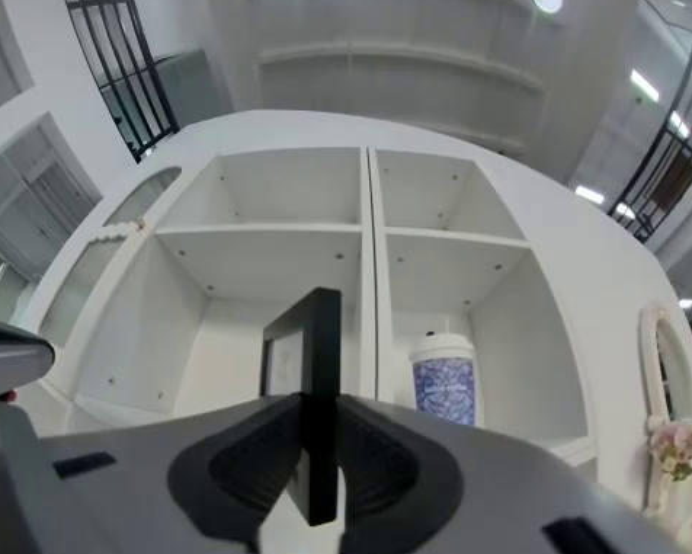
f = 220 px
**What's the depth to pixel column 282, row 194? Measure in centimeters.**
It's 59.3 centimeters away.

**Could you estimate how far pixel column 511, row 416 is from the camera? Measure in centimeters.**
That's 28.8 centimeters.

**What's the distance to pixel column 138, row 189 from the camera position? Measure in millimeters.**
Around 431 millimeters.

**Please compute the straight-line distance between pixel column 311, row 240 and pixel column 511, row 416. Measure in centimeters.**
Approximately 44.4 centimeters.

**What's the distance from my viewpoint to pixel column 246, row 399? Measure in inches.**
Close to 14.9 inches.

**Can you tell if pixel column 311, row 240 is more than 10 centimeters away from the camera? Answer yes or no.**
Yes.

